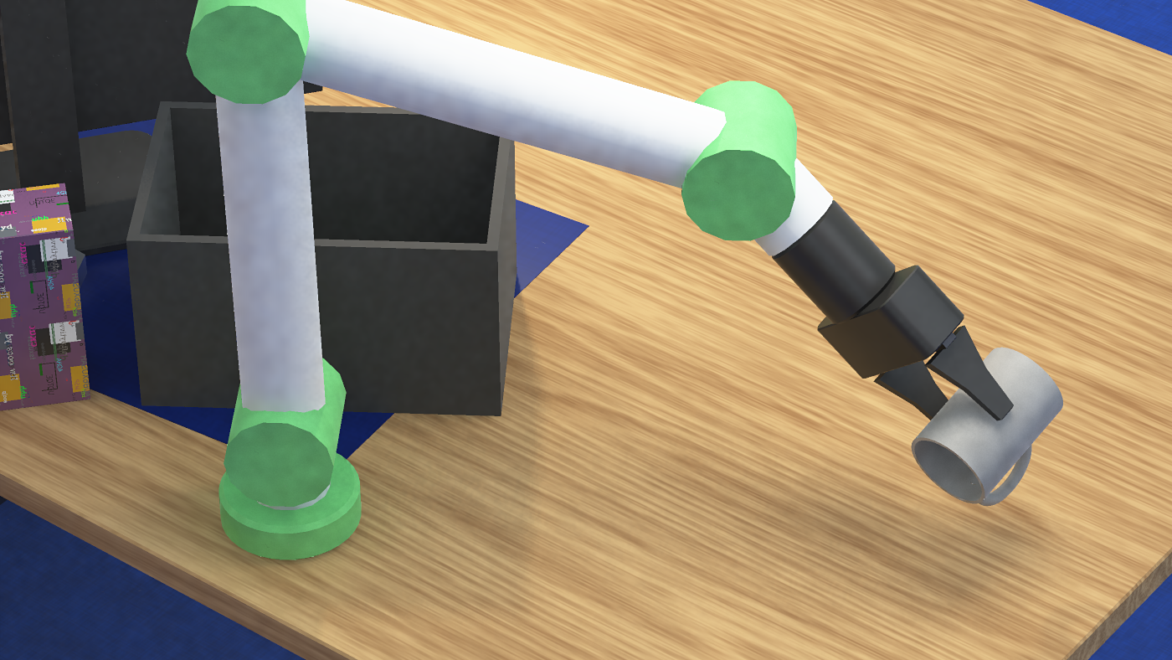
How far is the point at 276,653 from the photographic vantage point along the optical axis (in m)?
4.195

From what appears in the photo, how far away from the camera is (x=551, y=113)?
2.874m

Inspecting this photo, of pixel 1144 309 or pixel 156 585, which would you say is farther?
pixel 156 585

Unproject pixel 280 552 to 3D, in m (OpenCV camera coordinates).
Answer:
(-0.242, 0.176, 3.057)

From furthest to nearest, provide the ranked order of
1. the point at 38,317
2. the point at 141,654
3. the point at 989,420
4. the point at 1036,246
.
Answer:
the point at 141,654 > the point at 1036,246 > the point at 38,317 > the point at 989,420

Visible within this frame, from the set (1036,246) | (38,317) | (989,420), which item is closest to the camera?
(989,420)

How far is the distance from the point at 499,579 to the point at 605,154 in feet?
1.208

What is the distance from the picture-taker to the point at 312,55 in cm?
280.8

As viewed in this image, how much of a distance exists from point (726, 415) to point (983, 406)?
311 mm

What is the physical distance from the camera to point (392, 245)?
10.214ft

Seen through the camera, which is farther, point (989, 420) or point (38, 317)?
point (38, 317)

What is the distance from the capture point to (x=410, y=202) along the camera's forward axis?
3318mm

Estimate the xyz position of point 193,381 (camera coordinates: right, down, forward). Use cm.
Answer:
(-32.5, 4.3, 320.5)

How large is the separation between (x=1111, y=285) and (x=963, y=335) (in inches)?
16.96

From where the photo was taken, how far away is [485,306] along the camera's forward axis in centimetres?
314.2

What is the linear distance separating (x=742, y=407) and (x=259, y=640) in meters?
1.138

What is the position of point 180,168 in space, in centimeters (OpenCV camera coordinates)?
(-34.7, -13.8, 330.9)

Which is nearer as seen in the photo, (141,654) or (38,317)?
(38,317)

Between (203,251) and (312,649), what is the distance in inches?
13.65

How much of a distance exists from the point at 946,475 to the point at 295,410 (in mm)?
509

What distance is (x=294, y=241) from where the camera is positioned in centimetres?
291.0

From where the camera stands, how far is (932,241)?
340.5 centimetres

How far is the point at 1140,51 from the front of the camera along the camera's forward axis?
143.46 inches
